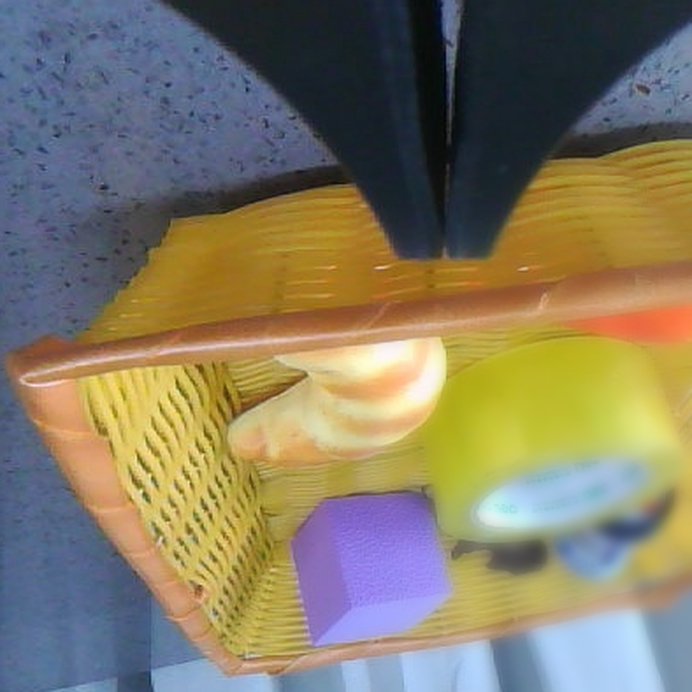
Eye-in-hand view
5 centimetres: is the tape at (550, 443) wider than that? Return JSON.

{"result": true}

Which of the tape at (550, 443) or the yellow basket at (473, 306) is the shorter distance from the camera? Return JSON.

{"result": "yellow basket"}

